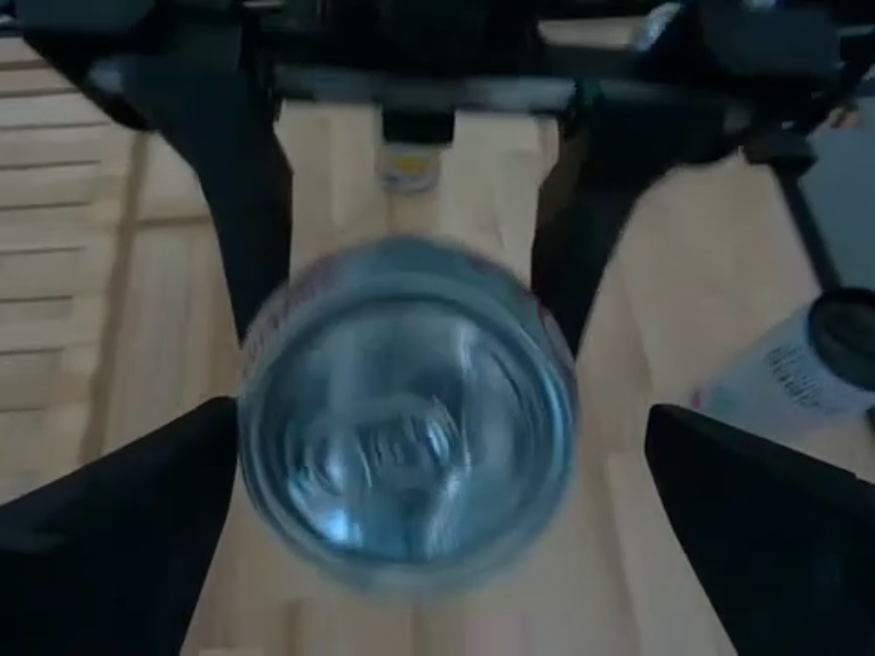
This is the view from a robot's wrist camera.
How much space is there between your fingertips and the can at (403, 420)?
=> ~1.8 cm
